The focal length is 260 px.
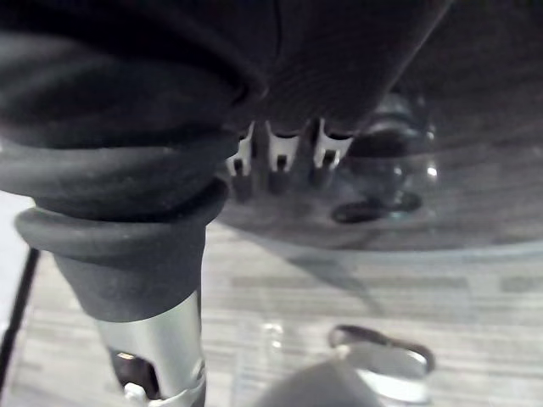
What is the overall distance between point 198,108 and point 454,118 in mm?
181

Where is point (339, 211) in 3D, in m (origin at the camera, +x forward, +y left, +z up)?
(0.239, -0.070, 0.002)

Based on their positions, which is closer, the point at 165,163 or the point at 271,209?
the point at 165,163

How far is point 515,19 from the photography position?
0.138 m

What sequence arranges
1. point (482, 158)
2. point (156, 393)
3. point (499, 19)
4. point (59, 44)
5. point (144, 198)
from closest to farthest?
point (59, 44) → point (144, 198) → point (156, 393) → point (499, 19) → point (482, 158)

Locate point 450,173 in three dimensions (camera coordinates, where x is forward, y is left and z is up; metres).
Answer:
(0.207, -0.150, 0.033)

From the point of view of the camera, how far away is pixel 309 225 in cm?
25.2

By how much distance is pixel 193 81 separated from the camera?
58 mm

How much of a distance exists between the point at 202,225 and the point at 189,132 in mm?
27

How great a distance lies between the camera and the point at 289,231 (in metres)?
0.261

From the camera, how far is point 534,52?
13.1 centimetres

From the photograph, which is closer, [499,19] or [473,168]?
[499,19]

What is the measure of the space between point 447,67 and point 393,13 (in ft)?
0.425

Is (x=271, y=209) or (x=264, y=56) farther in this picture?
(x=271, y=209)

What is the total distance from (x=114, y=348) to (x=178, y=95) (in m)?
0.080

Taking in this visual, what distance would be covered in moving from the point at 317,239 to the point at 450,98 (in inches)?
5.93

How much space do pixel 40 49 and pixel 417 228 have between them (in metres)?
0.250

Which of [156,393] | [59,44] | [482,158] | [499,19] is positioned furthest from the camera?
[482,158]

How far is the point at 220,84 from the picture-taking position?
0.064 meters

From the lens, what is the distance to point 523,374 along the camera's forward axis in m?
0.177

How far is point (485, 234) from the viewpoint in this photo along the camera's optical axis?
208 mm

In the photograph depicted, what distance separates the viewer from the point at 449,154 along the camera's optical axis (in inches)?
8.04

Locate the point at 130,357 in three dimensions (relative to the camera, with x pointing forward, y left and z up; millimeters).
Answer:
(79, 42, -45)
